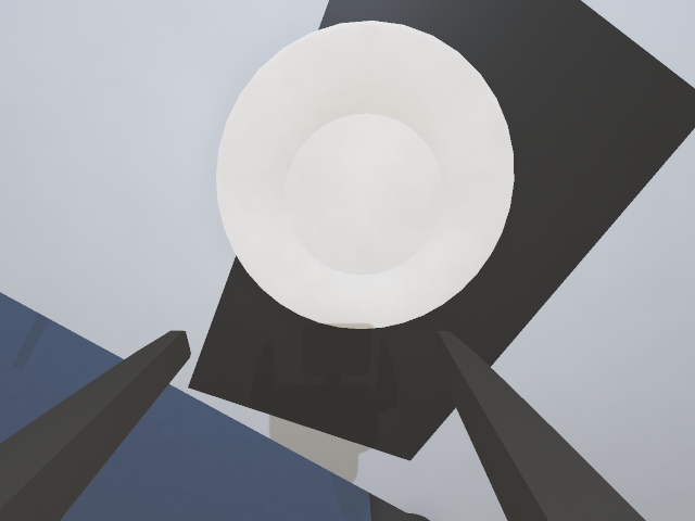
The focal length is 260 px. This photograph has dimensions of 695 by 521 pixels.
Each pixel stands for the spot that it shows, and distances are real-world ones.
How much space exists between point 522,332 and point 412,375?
12.0 centimetres

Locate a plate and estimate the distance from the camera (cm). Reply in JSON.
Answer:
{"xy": [365, 175], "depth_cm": 19.9}

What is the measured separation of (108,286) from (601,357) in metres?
0.494

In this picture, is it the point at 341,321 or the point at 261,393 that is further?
the point at 261,393

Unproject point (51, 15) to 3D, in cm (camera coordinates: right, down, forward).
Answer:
(-19.3, -16.0, 16.7)

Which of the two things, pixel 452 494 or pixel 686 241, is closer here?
pixel 686 241

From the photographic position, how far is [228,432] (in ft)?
4.612

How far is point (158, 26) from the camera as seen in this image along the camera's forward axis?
6.68 inches

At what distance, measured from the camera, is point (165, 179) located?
7.98 inches

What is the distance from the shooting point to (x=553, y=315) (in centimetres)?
25.1

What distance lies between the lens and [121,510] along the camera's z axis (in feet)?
5.362

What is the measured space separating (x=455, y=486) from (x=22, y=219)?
1.800 feet

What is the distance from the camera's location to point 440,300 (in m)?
0.223

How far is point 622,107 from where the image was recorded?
0.622 feet

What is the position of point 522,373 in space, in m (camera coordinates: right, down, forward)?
(0.189, 0.122, 0.276)

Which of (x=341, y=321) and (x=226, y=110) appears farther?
(x=341, y=321)

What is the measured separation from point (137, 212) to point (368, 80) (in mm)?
208

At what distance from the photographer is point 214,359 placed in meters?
0.264
